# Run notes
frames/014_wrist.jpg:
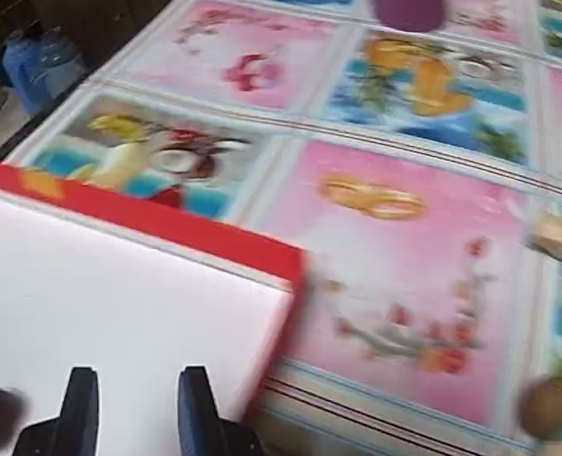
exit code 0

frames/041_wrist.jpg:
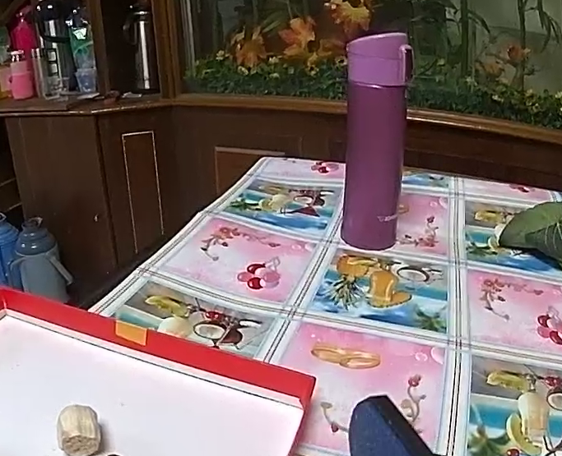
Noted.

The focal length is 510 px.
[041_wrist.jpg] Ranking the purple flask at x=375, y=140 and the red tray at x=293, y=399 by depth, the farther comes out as the purple flask.
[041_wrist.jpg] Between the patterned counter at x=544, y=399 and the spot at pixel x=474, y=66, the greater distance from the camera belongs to the spot at pixel x=474, y=66.
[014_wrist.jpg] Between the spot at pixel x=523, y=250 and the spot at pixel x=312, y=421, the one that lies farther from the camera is the spot at pixel x=523, y=250.
